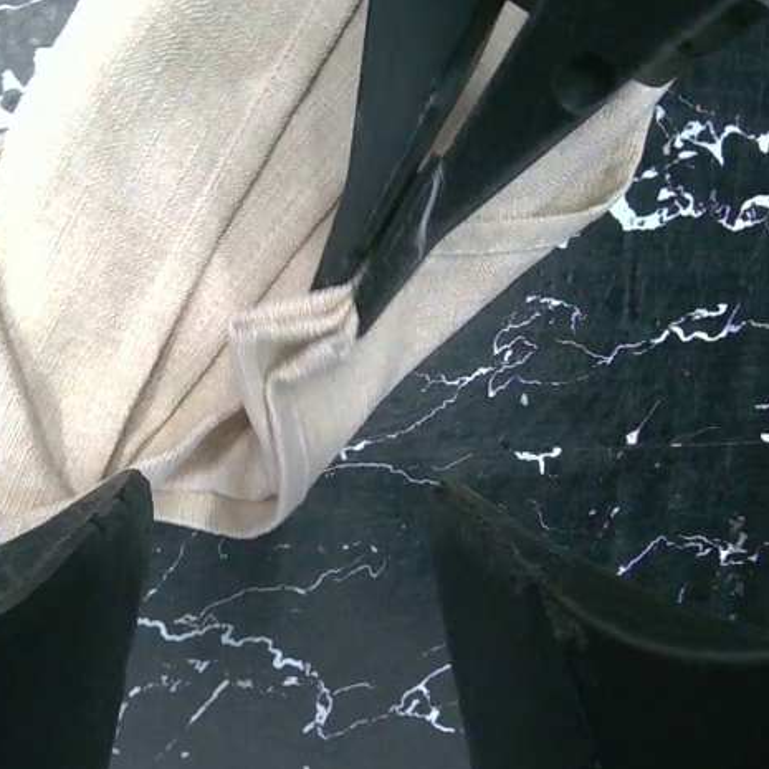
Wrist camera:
do i go right to grab the coarse-woven beige napkin at pixel <128, 341>?
Answer: No
Can you tell how far the coarse-woven beige napkin at pixel <128, 341> is from the camera? Reply in plain English.
Answer: Around 177 mm.
